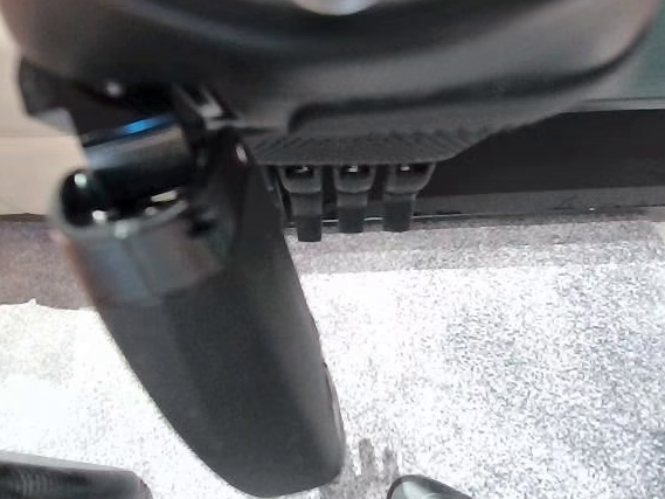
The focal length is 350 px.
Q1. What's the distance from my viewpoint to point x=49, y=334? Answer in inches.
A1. 18.3 in

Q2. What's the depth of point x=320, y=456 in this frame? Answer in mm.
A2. 89 mm

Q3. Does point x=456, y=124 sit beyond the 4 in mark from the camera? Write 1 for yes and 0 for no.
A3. 0

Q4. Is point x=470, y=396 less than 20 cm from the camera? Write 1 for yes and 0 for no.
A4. 0

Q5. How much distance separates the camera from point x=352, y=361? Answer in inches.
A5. 17.0 in

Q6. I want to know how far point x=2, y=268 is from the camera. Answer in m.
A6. 0.524 m

